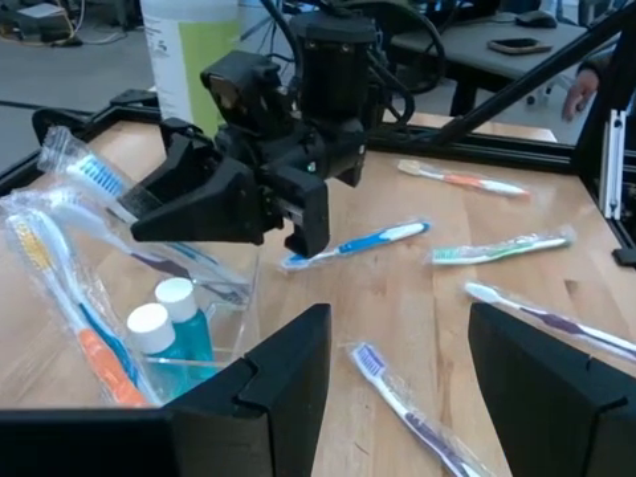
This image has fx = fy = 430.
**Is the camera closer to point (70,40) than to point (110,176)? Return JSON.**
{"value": false}

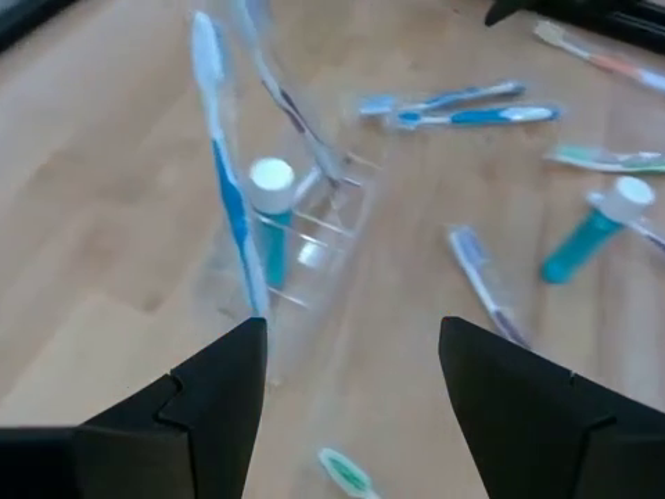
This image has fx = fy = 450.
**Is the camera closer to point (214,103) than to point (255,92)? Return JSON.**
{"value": true}

